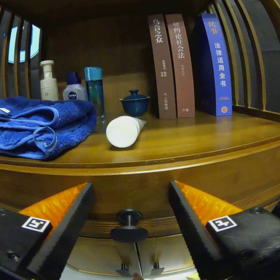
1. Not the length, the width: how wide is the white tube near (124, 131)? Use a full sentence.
The white tube near (124, 131) measures 37mm across.
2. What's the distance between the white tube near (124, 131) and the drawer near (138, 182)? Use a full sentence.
A string stretched from the white tube near (124, 131) to the drawer near (138, 182) would measure 72mm.
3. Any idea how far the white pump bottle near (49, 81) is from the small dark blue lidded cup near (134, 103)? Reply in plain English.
Straight-line distance, the white pump bottle near (49, 81) to the small dark blue lidded cup near (134, 103): 216mm.
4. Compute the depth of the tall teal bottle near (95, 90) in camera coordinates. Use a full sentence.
The camera sees the tall teal bottle near (95, 90) at a depth of 350mm.
